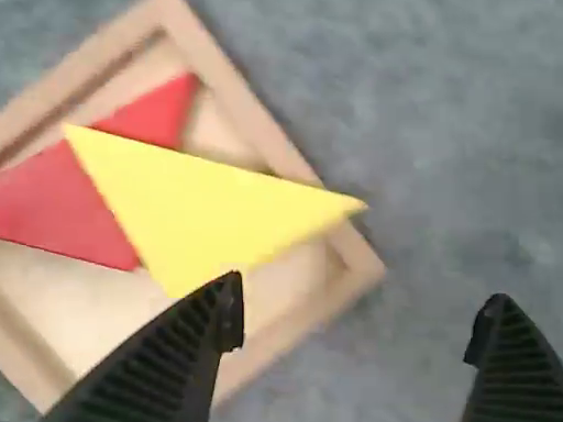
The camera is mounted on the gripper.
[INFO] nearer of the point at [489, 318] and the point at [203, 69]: The point at [489, 318]
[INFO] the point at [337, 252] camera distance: 6.9in
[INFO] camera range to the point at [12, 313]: 6.9in
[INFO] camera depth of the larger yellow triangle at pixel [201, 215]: 6.5in
